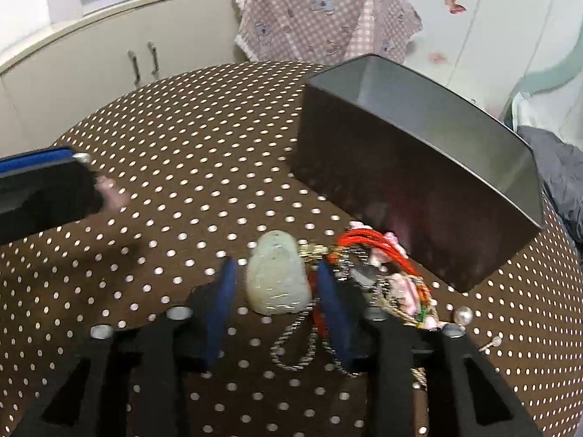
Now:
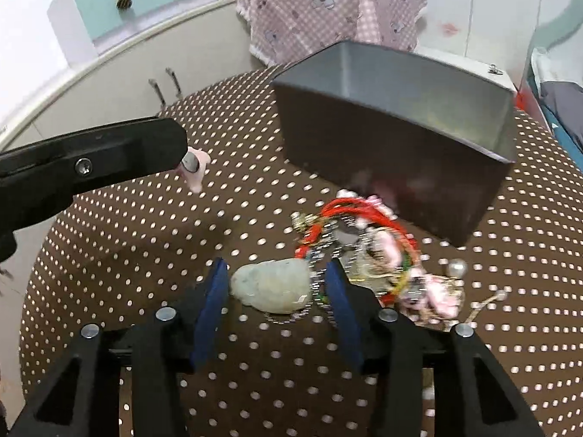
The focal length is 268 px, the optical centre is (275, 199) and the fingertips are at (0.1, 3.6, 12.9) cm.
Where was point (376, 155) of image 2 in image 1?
[395, 187]
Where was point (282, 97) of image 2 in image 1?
[311, 102]
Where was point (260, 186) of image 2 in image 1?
[262, 200]
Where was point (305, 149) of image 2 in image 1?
[319, 165]
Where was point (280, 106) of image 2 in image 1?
[304, 111]
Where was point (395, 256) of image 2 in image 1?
[412, 304]
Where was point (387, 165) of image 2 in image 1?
[404, 199]
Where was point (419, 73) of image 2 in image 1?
[440, 103]
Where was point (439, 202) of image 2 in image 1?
[453, 248]
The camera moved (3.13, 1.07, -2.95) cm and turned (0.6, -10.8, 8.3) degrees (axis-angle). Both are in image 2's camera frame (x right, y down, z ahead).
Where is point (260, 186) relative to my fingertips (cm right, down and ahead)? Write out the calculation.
Match in image 1: (262, 200)
Lens distortion: small
Corrected for the turn = (262, 200) rotated by (-0.6, 10.8, -8.3) degrees = (313, 201)
Parallax in x = 313 − 260 = 53 px
Pixels from centre = 313 − 275 = 38 px
Depth = (focal length × move right − pixels from centre × move ahead) ÷ parallax = (268 × 3.13 − 38 × (-2.95)) ÷ 53 = (838.84 − (-112.1)) ÷ 53 = 950.94 ÷ 53 = 17.9 cm
Right of the camera = (x − centre x) × depth ÷ focal length = (260 − 275) × 17.9 ÷ 268 = -1.0 cm
Down from the camera = (y − centre y) × depth ÷ focal length = (186 − 199) × 17.9 ÷ 268 = -0.9 cm
From the fingertips = (right, down, depth) − fingertips = (-1.0, -0.9, 17.9) − (0.1, 3.6, 12.9) = (-1.1, -4.5, 5.0) cm
Would the fingertips close on that exact spot? no
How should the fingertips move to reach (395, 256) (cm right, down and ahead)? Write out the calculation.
Match in image 1: (412, 304)
Lens distortion: too large to triangulate
Estimated depth ≈ 12.4 cm
Right of the camera ≈ 6.1 cm
Down from the camera ≈ 2.9 cm
From the fingertips = (right, down, depth) − fingertips = (6.1, 2.9, 12.4) − (0.1, 3.6, 12.9) = (6.0, -0.7, -0.5) cm
Would the fingertips close on that exact spot? no
